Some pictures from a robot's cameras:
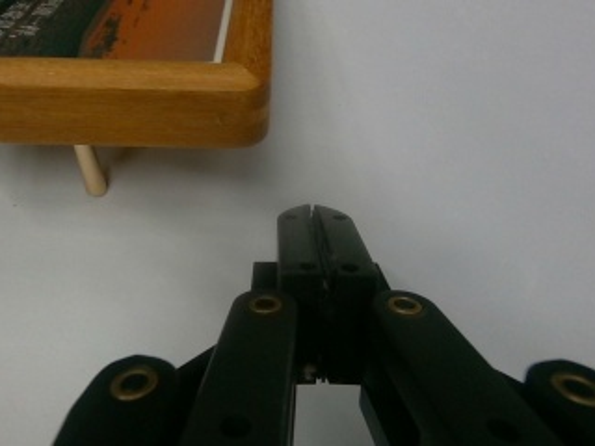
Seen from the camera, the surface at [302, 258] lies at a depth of 83 mm.
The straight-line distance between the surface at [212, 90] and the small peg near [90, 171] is 71 mm.
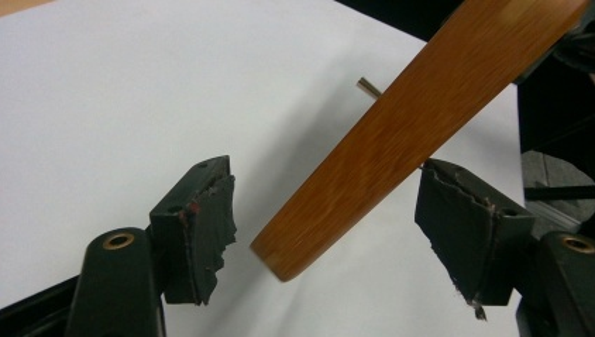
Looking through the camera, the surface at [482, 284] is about 72 mm away.
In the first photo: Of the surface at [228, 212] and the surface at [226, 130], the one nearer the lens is the surface at [226, 130].
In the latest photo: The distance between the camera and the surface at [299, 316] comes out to 179 mm.
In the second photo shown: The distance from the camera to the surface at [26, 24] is 275 mm.
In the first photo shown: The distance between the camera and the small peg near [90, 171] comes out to 140 mm.
